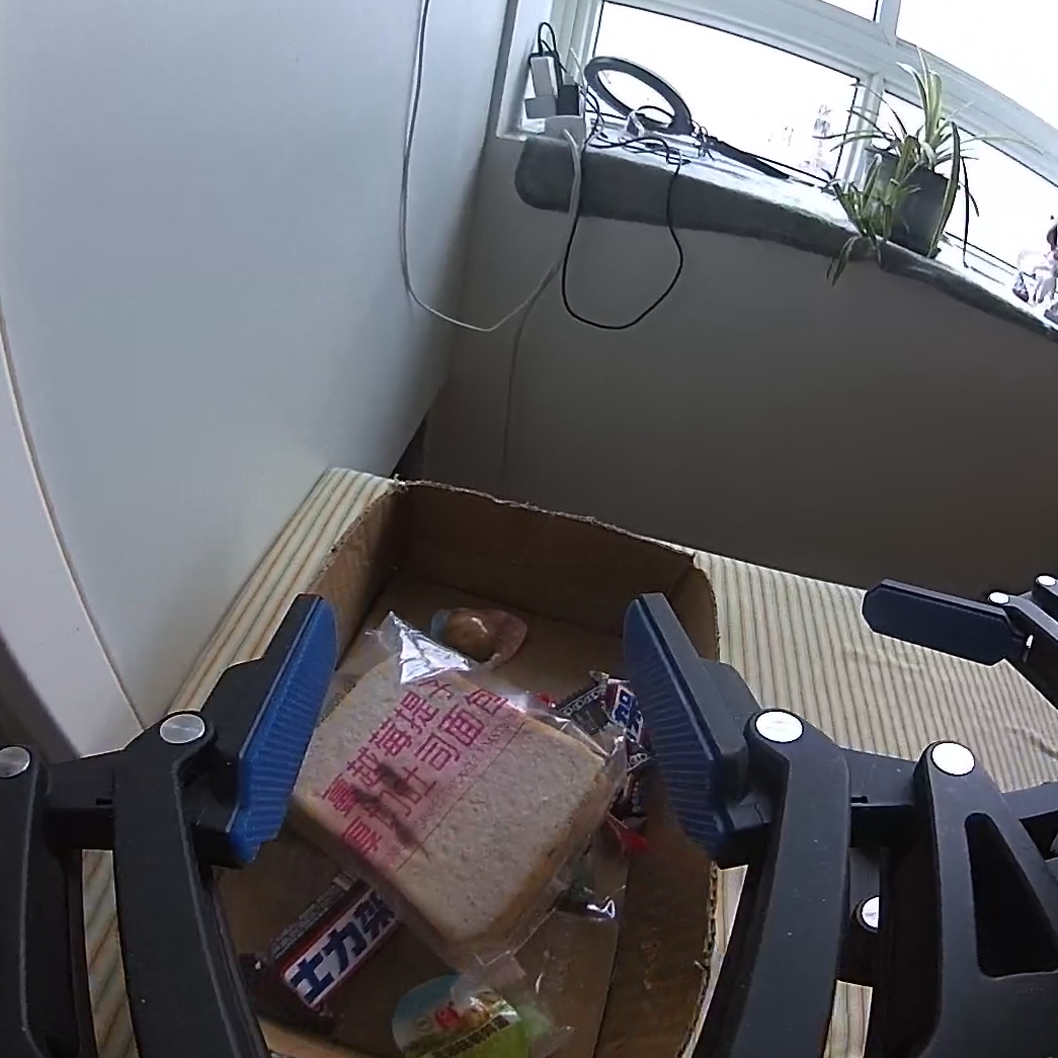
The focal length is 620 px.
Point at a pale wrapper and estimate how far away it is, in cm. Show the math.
Position in the image: (478, 634)
Edges: (439, 609), (517, 650)
Apparent size = sqrt((517 - 439)^2 + (650 - 609)^2) = 88 px
Actual size: about 4.5 cm
Depth = focal length * actual size / apparent size = 620 * 4.5 / 88 = 31.7 cm
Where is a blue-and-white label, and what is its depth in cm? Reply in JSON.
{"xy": [331, 953], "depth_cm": 14.9}
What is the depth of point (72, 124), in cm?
12.7
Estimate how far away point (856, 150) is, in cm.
66.8
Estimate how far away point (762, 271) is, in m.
0.64
